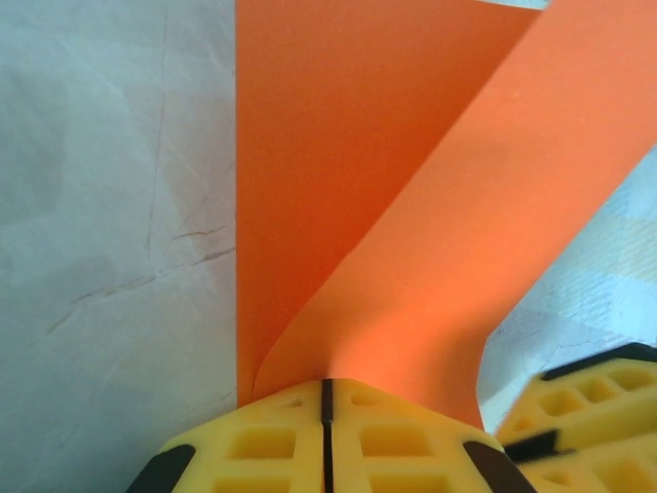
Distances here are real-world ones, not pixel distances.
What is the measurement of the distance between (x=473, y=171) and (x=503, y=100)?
2.0cm

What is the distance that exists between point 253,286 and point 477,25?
3.15 inches

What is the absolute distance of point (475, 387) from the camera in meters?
0.149

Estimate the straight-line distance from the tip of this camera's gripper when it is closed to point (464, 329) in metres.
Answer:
0.062

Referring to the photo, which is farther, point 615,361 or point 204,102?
point 615,361

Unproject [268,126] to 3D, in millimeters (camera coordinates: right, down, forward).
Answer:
(-10, -21, 71)

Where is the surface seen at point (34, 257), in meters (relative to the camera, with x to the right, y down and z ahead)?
(-0.038, 0.001, 0.052)

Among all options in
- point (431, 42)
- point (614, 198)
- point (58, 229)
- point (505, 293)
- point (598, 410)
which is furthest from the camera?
point (614, 198)

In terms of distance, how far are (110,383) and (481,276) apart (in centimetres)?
11.1

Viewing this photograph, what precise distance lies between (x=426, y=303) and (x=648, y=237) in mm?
319

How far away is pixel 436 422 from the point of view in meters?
0.068

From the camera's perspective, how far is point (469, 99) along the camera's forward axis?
100 millimetres

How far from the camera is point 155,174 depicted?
6.0cm

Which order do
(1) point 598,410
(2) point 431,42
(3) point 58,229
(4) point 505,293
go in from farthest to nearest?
(4) point 505,293
(1) point 598,410
(2) point 431,42
(3) point 58,229

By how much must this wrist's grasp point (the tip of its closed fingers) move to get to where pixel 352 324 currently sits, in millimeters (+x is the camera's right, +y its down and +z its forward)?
(6, -17, 2)

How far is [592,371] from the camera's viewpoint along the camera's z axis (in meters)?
0.131

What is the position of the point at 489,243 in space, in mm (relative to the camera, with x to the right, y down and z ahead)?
(53, -1, 128)

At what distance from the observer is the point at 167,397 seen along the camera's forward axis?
6.8 centimetres

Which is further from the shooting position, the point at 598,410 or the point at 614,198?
the point at 614,198

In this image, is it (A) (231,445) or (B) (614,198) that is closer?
(A) (231,445)

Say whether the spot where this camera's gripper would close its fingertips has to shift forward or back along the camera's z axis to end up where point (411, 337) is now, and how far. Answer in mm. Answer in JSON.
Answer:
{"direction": "forward", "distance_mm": 21}

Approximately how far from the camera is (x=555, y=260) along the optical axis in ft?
0.604

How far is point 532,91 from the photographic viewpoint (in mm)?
111

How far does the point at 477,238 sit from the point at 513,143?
2.9cm

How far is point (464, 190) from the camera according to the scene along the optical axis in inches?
4.34

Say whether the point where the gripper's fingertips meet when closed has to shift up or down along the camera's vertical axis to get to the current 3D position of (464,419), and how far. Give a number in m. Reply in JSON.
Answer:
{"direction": "down", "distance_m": 0.027}

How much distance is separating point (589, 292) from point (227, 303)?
0.792ft
